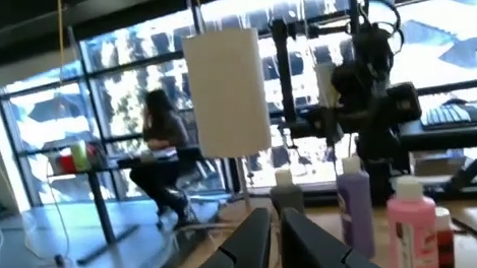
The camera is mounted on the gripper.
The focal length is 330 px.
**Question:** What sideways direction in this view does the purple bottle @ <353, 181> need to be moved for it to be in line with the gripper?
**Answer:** left

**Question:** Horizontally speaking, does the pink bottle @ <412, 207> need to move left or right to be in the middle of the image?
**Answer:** left

